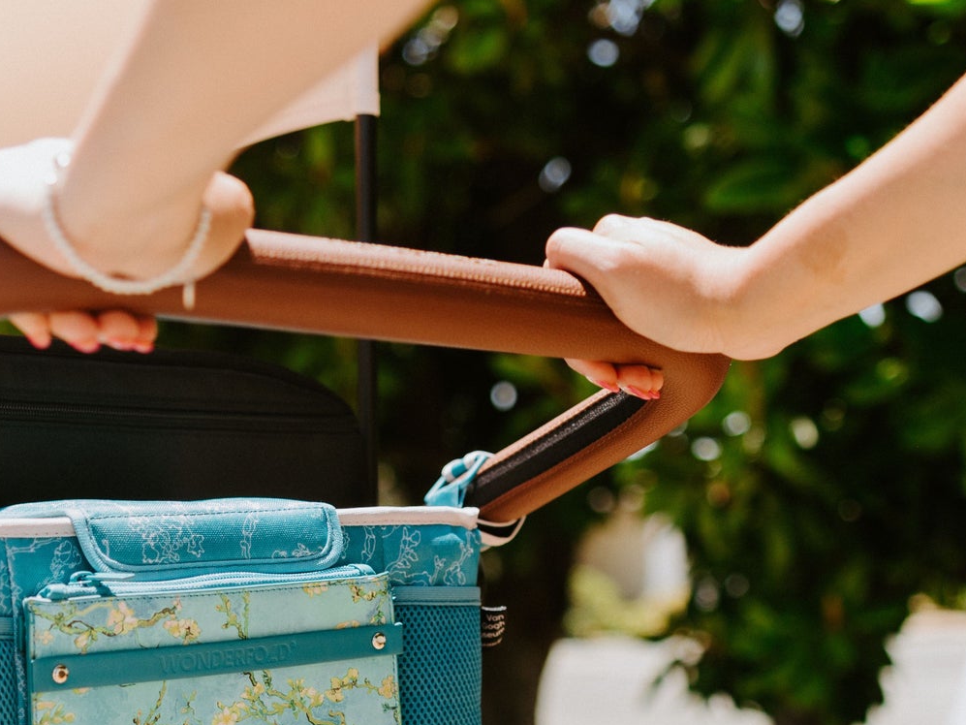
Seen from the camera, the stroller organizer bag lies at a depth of 1068 mm.
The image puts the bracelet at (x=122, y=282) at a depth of 874 mm.
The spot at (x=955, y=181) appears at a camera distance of 917 mm.
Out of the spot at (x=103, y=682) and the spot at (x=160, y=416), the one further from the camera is the spot at (x=160, y=416).
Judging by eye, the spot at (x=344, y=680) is 1143 mm from the camera.
